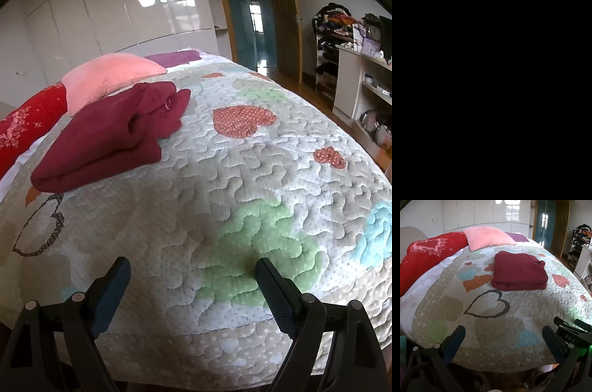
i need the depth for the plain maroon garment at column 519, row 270 Around 25.7 cm
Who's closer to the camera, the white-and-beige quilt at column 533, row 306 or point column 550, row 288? The white-and-beige quilt at column 533, row 306
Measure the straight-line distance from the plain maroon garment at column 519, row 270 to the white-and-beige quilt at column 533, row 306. Around 11.3 cm
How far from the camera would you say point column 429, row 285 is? Around 34.3 cm
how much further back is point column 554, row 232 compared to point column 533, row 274 Around 176.0 cm
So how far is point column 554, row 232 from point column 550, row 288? Around 324.8 cm
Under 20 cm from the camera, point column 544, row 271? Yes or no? No
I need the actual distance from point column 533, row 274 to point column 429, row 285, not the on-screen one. Around 43.5 cm
